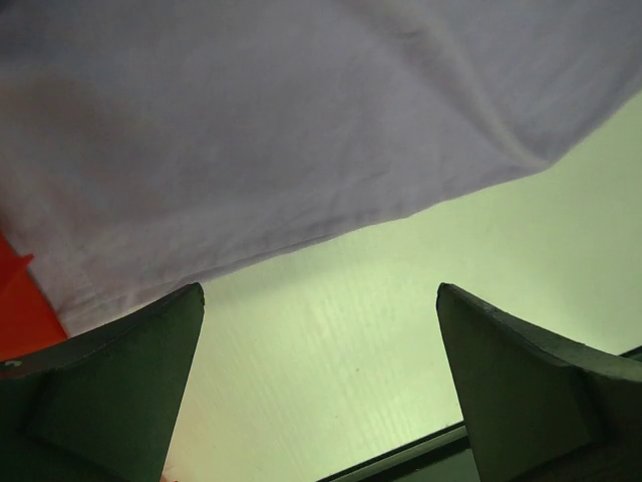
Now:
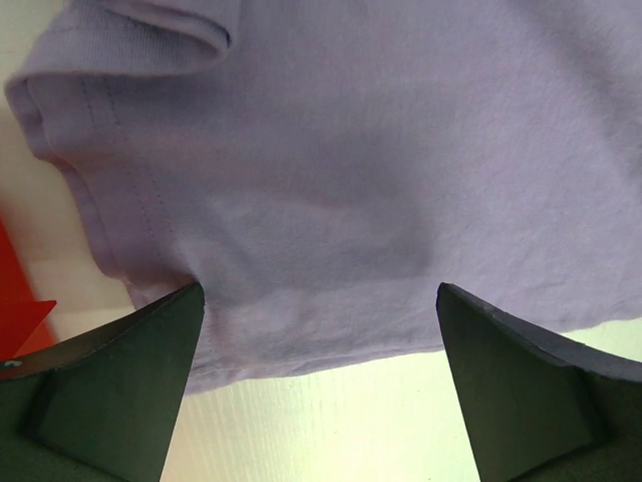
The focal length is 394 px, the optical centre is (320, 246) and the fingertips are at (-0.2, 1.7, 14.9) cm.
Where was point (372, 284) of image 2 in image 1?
[215, 198]
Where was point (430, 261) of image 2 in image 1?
[260, 167]
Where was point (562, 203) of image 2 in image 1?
[362, 97]
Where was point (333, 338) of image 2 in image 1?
[198, 253]
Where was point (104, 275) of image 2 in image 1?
out of view
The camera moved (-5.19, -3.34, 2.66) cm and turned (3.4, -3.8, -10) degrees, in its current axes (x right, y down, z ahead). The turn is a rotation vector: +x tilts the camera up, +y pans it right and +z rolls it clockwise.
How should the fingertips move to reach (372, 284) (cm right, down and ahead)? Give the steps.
In image 1: (215, 198)
Lens distortion: small
Without the rotation = (215, 198) rotated by (-3.4, 3.8, 10) degrees = (251, 207)
Parallax in x = 251 - 372 = -121 px
Pixels from centre = 251 - 320 = -69 px
Depth = (focal length × move right - pixels from centre × move ahead) / parallax = (394 × (-5.19) - (-69) × 2.66) / (-121) = (-2044.86 - (-183.54)) / (-121) = -1861.32 / (-121) = 15.4 cm
Right of the camera = (x - centre x) × depth / focal length = (372 - 320) × 15.4 / 394 = 2.0 cm
Down from the camera = (y - centre y) × depth / focal length = (284 - 246) × 15.4 / 394 = 1.5 cm
From the fingertips = (right, down, depth) - fingertips = (2.0, 1.5, 15.4) - (-0.2, 1.7, 14.9) = (2.2, -0.2, 0.5) cm
Would closing now pinch that exact spot? maybe
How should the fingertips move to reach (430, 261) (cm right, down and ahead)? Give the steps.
In image 1: (260, 167)
Lens distortion: small
Without the rotation = (260, 167) rotated by (-3.4, 3.8, 10) degrees = (299, 185)
Parallax in x = 299 - 430 = -131 px
Pixels from centre = 299 - 320 = -21 px
Depth = (focal length × move right - pixels from centre × move ahead) / parallax = (394 × (-5.19) - (-21) × 2.66) / (-131) = (-2044.86 - (-55.86)) / (-131) = -1989 / (-131) = 15.2 cm
Right of the camera = (x - centre x) × depth / focal length = (430 - 320) × 15.2 / 394 = 4.2 cm
Down from the camera = (y - centre y) × depth / focal length = (261 - 246) × 15.2 / 394 = 0.6 cm
From the fingertips = (right, down, depth) - fingertips = (4.2, 0.6, 15.2) - (-0.2, 1.7, 14.9) = (4.4, -1.1, 0.3) cm
Would closing now pinch that exact spot? maybe
